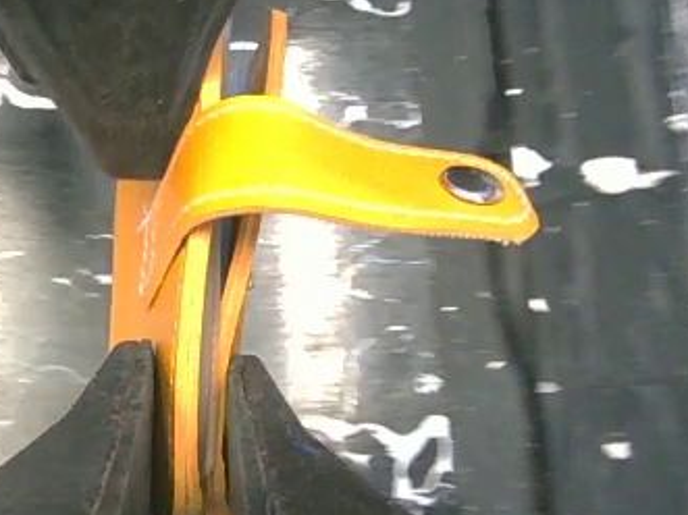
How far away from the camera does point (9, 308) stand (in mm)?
263

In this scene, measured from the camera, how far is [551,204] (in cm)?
31.5

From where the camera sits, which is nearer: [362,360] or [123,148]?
[123,148]

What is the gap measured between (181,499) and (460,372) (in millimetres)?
179

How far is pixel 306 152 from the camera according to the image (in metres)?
0.133

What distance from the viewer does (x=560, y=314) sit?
310 millimetres

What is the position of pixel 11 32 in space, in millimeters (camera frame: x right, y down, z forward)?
(-49, -33, 127)

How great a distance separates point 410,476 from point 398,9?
0.153m

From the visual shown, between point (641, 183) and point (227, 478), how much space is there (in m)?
0.233

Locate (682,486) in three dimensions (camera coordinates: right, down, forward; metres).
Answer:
(0.108, 0.075, 0.310)

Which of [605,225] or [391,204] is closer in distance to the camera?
[391,204]

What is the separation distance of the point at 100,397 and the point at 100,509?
1.39 inches

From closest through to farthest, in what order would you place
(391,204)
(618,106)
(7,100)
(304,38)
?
(391,204) < (7,100) < (304,38) < (618,106)

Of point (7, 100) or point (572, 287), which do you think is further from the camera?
point (572, 287)

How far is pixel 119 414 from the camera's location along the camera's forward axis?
0.350 feet

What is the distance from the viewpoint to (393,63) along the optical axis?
304 mm

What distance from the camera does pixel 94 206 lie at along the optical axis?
0.898 feet

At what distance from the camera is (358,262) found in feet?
0.958

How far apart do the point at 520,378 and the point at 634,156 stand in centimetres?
8.6

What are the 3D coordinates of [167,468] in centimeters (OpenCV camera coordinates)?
(-2.6, 3.1, 12.9)

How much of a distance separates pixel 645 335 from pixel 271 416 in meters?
0.231

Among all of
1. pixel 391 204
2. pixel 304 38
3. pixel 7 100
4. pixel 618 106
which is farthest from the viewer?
pixel 618 106

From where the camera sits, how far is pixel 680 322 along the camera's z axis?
1.043 ft
